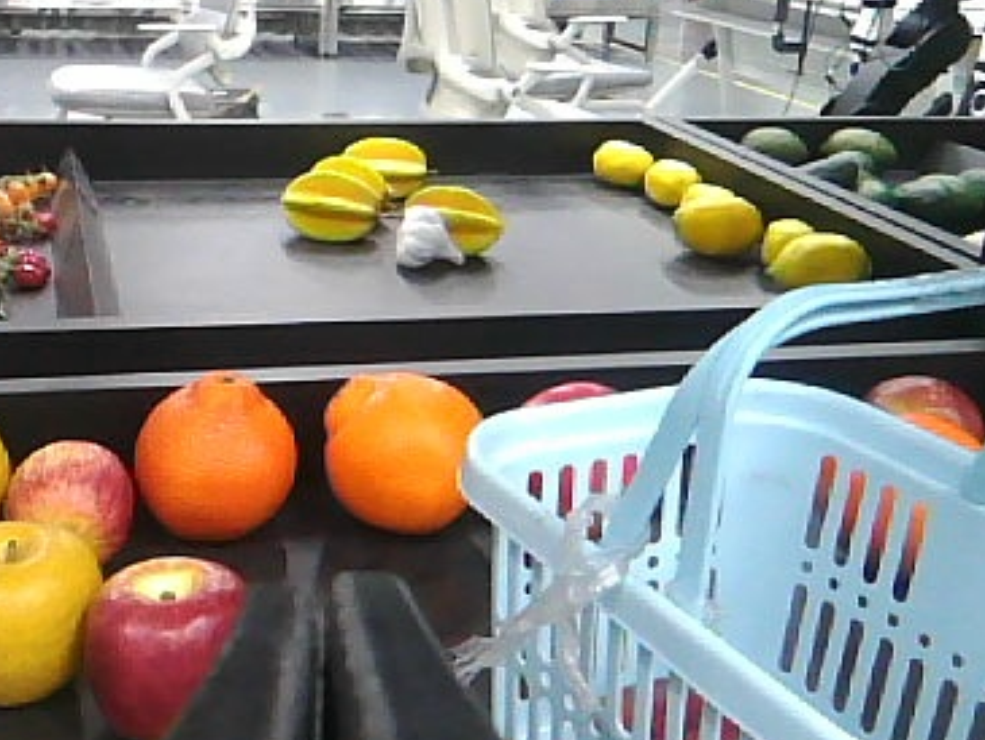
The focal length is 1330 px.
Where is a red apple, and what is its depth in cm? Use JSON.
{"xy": [165, 614], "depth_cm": 56.7}
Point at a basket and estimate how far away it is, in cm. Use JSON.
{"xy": [867, 690], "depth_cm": 57.9}
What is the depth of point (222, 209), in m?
1.471
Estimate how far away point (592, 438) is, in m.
0.559
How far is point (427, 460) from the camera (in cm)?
74.6
